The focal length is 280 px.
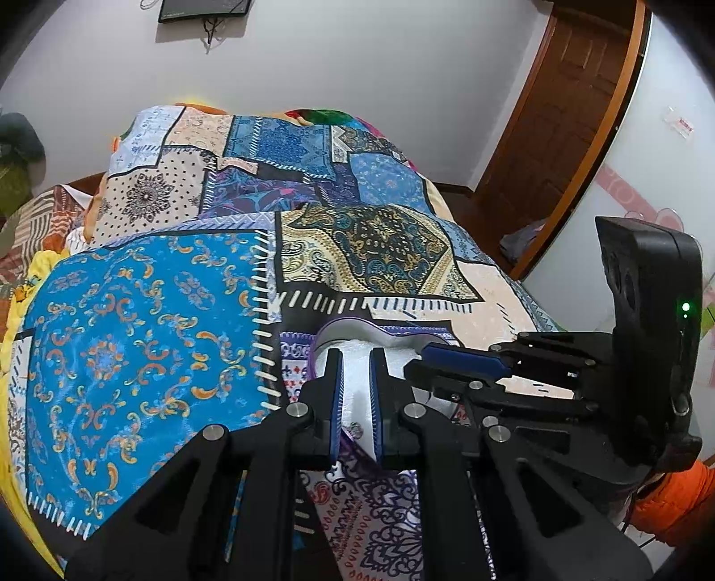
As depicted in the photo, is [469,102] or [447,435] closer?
[447,435]

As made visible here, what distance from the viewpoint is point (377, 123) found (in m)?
1.382

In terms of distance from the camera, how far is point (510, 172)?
165.0 centimetres

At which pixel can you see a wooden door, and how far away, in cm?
(559, 112), 116.0 cm

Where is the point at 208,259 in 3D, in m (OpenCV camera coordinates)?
(-0.128, -0.024, 0.210)

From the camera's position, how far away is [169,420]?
0.377 feet

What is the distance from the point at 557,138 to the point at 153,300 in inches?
81.23

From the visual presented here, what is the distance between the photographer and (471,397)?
0.113 metres

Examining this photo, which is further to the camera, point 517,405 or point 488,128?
point 488,128

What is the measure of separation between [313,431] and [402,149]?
5.951 feet

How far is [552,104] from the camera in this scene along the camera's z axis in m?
1.188

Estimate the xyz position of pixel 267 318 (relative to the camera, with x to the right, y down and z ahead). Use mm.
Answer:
(-61, 21, 179)

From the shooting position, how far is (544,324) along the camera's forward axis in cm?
34.0

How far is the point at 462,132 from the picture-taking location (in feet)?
5.366

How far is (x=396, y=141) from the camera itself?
1533 millimetres

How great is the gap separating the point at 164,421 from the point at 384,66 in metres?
1.610

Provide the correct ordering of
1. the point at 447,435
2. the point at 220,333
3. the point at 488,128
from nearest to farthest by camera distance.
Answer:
1. the point at 447,435
2. the point at 220,333
3. the point at 488,128

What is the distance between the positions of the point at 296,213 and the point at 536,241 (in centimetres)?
120.1
